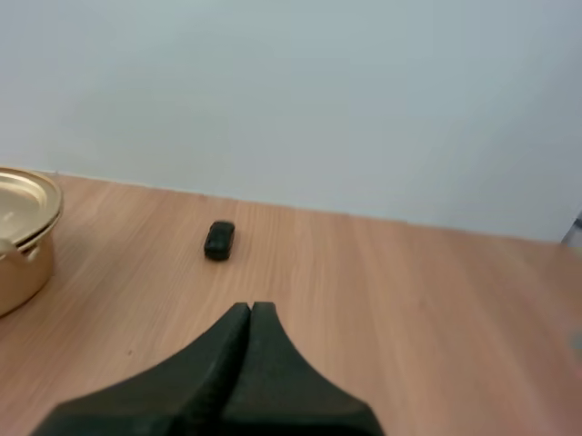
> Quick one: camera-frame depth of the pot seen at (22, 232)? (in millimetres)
about 263mm
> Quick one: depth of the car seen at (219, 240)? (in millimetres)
about 382mm
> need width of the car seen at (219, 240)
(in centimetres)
about 2.9cm
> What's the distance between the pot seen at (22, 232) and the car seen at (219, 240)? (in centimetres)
about 17.3cm
